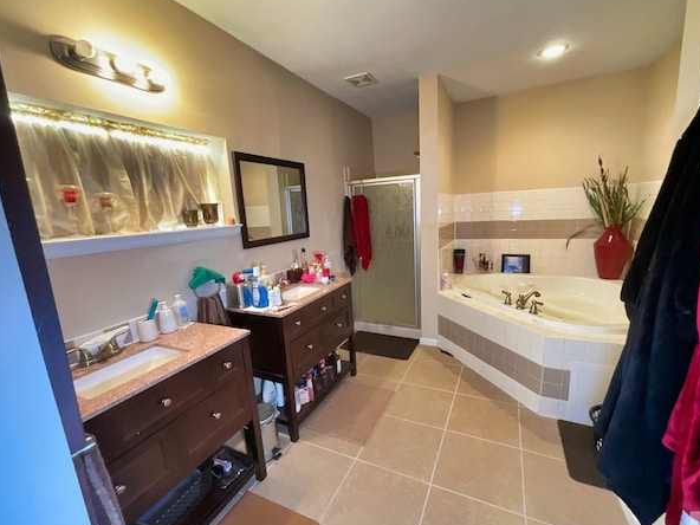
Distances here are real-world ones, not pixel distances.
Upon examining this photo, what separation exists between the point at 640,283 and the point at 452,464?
1310mm

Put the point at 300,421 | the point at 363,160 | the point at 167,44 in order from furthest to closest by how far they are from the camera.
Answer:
1. the point at 363,160
2. the point at 300,421
3. the point at 167,44

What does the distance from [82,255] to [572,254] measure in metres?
3.75

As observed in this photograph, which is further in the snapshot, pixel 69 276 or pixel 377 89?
pixel 377 89

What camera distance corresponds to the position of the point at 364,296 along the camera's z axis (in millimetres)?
3507

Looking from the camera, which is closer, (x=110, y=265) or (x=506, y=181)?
(x=110, y=265)

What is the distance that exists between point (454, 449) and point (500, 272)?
2.08 m

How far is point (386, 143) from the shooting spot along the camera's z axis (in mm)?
3747

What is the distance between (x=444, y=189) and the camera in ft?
9.65

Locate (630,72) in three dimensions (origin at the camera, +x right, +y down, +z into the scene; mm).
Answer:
(2429, -1636, 2647)

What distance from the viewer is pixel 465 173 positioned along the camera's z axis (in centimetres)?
340

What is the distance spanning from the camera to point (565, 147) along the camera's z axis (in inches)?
117

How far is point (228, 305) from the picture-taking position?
77.4 inches

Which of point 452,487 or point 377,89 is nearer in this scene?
point 452,487

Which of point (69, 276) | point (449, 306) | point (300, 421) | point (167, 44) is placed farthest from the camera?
point (449, 306)

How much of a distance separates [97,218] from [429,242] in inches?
94.2

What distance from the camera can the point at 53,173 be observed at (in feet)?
4.22

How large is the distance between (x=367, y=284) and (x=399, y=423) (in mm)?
1692

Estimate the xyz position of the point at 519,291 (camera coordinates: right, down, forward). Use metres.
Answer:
(1.72, 0.30, 3.08)

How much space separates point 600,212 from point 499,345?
1.67 m

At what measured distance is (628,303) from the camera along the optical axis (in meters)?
1.01

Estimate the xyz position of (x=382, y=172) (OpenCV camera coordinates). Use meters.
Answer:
(0.41, -1.11, 3.83)

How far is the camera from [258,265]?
220 centimetres
